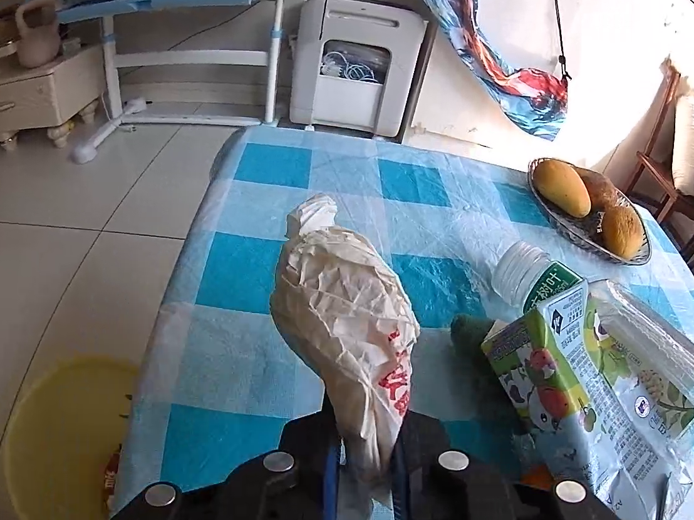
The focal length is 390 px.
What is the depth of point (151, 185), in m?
0.912
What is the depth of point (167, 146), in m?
1.046
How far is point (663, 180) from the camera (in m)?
0.972
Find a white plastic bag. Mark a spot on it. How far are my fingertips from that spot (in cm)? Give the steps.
Where the fingertips would meet: at (356, 389), depth: about 13.1 cm
White plastic bag: at (340, 308), depth: about 9.8 cm
Ahead = object depth - fingertip depth = 9.8 - 13.1 = -3.3 cm
Right of the fingertips: about -0.4 cm
Down from the fingertips: about -3.0 cm
Total distance = sqrt(ahead^2 + right^2 + down^2) = sqrt((-3.3)^2 + (-0.4)^2 + (-3.0)^2) = 4.5 cm
